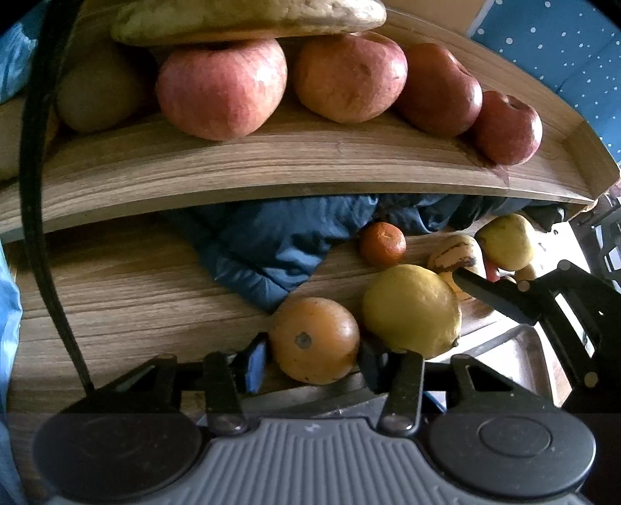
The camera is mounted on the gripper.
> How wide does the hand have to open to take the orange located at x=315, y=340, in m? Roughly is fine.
approximately 0.04 meters
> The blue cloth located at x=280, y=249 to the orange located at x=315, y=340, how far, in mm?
approximately 59 millimeters
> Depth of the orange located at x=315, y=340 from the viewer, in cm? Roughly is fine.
approximately 12 centimeters
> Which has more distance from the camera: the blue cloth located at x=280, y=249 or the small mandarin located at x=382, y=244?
the small mandarin
